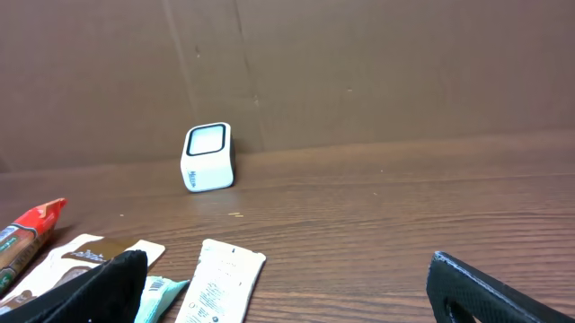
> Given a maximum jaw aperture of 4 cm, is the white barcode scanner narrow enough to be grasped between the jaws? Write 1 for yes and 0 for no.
0
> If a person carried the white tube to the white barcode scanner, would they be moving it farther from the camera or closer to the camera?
farther
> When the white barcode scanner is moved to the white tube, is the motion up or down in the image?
down
